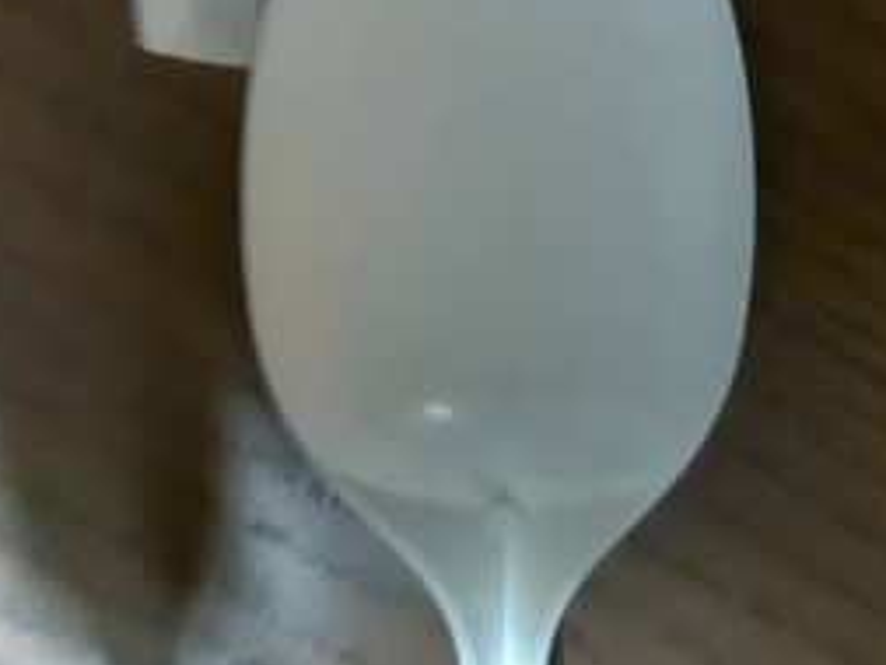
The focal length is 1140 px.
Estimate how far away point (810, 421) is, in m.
0.097
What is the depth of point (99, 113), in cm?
8.2
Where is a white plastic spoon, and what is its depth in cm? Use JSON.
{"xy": [495, 166], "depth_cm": 8.5}
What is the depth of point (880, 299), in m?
0.092
